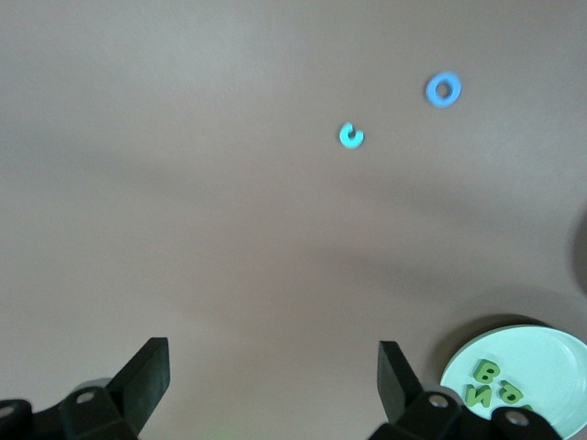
1. Estimate the distance from the camera to the point at 130,24. Use a full sentence.
The estimated depth of the point at 130,24 from the camera is 37.7 centimetres.
2. What is the distance between the point at 161,158 and the point at 385,318, measured point to point? Use a full sentence.
The segment joining the point at 161,158 and the point at 385,318 has a length of 34.2 centimetres.
3. depth from camera for the point at 306,182
Use a full sentence.
The distance from the camera to the point at 306,182 is 41.4 centimetres.
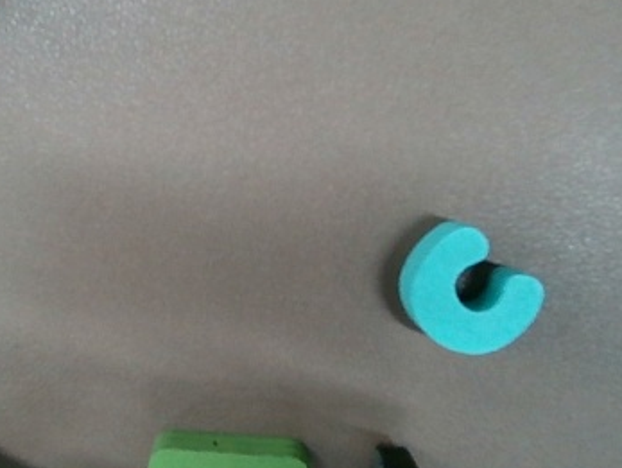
4. Estimate the distance from the camera to the point at 431,51. Use a full sentence.
The estimated depth of the point at 431,51 from the camera is 13.7 centimetres.
5. What is the distance between the point at 406,146 and the point at 481,418, measured point to point? Use a full sentence.
The segment joining the point at 406,146 and the point at 481,418 has a length of 5.9 centimetres.
6. depth from camera for the point at 328,434
Use a full sentence.
The distance from the camera to the point at 328,434 is 14.9 centimetres.
